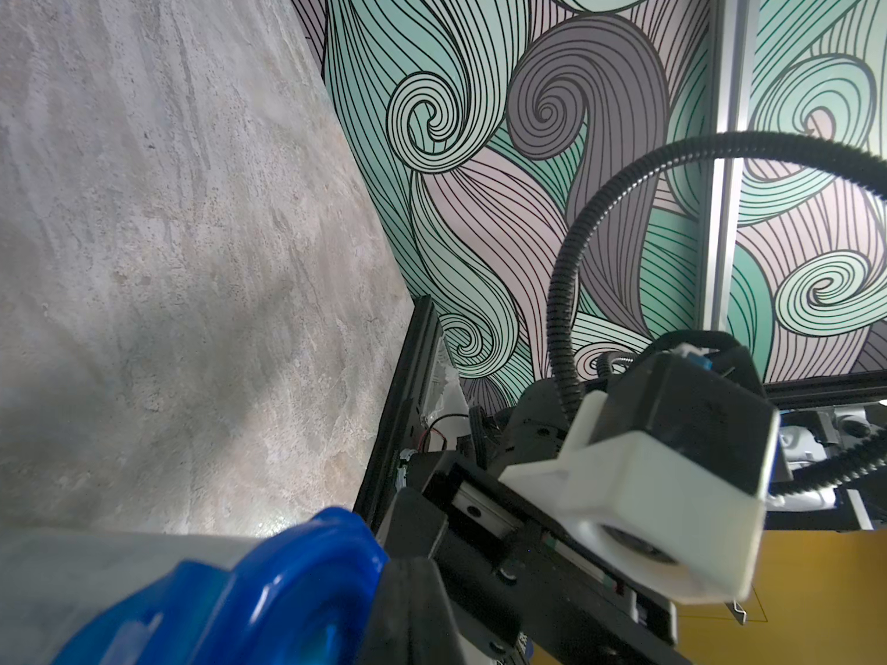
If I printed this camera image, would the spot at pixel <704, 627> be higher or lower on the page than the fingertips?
lower
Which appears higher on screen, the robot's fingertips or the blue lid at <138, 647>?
the robot's fingertips
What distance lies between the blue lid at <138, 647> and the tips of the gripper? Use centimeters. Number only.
5.7
